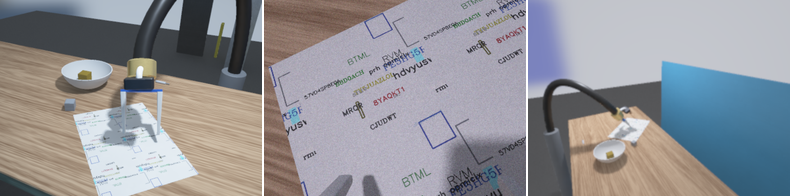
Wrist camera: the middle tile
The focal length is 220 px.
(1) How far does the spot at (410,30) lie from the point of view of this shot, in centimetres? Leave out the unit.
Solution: 17.6
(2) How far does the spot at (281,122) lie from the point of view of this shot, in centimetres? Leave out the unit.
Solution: 16.5
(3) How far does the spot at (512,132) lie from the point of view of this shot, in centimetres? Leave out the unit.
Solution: 12.6
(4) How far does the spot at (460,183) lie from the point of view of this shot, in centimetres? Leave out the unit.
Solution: 12.0
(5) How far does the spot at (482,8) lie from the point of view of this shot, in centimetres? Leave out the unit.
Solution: 17.1
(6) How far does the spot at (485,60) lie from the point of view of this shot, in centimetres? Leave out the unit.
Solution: 15.1
